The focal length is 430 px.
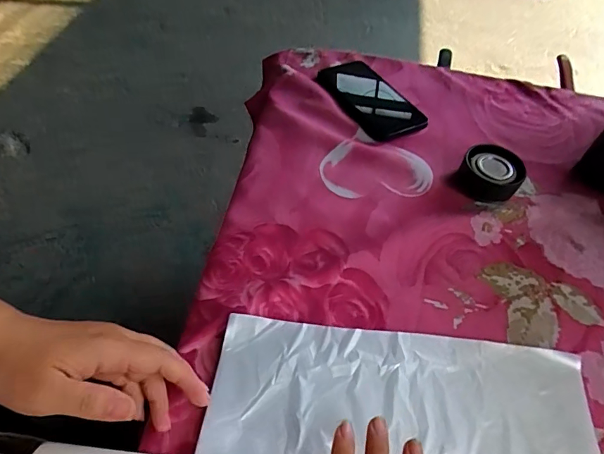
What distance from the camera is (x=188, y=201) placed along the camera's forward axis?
45.70 inches

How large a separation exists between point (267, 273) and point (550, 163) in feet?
1.256

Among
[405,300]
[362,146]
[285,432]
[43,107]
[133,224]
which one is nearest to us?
[285,432]

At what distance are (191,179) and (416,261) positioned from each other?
958 millimetres

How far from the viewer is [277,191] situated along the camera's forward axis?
48.1cm

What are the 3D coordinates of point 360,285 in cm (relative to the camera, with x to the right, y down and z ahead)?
(5.5, 5.5, 40.7)

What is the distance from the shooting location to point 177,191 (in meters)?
1.204

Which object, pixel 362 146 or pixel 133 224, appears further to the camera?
pixel 133 224

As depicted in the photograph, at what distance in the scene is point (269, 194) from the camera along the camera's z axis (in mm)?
478

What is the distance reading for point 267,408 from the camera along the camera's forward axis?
0.333 meters

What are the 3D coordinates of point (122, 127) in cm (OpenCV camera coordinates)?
(-52.8, -29.3, 127.2)

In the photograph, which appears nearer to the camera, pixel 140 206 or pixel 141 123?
pixel 140 206

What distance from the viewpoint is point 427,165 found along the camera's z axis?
0.500 meters

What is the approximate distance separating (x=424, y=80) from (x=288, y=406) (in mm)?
481

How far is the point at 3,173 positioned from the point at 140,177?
35.1cm

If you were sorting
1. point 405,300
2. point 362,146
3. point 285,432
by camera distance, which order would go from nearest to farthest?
point 285,432, point 405,300, point 362,146

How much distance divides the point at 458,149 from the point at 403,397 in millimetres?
323

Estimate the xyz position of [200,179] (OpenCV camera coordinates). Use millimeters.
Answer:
(-297, -140, 1274)

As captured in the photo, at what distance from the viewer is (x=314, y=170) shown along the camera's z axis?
0.501 metres

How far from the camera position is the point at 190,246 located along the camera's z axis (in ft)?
3.628

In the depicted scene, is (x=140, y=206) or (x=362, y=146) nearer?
(x=362, y=146)

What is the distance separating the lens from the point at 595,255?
45.0cm

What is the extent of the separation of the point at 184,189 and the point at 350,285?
0.918m
